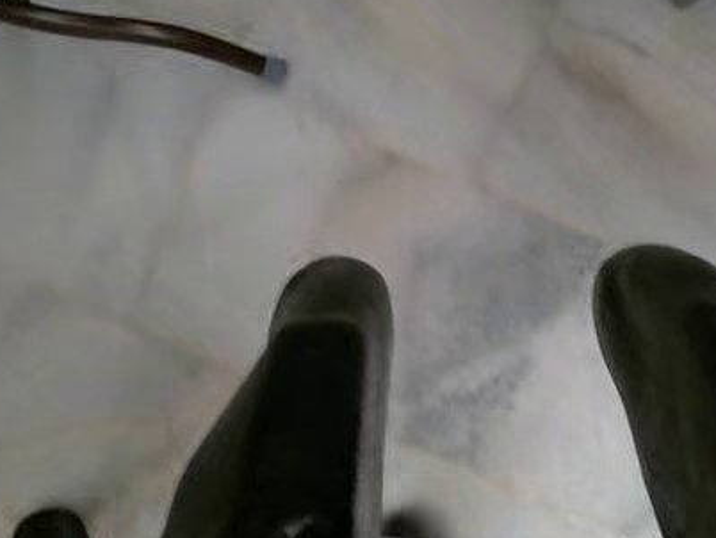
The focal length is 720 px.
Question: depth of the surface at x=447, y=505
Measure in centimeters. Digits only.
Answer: 63.2

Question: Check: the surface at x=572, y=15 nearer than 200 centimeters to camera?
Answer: yes

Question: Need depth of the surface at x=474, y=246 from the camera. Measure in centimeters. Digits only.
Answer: 67.7

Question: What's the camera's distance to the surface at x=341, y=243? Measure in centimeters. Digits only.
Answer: 68.4

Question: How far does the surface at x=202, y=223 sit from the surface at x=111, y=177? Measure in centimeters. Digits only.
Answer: 10.3

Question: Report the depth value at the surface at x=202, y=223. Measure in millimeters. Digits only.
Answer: 694

